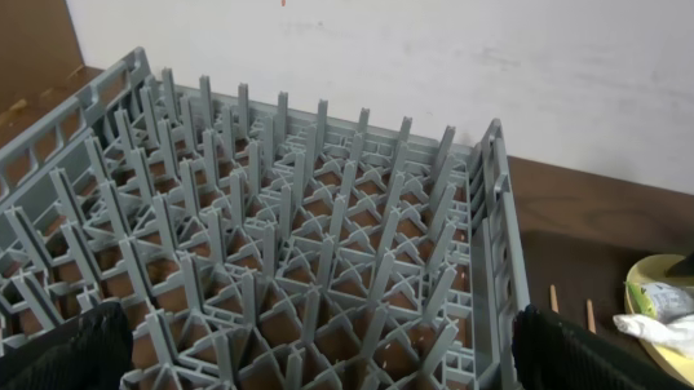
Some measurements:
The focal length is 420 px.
How close are the fingertips to the square grey plastic dish rack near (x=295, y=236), distance-wise, in m? Digits only. 0.361
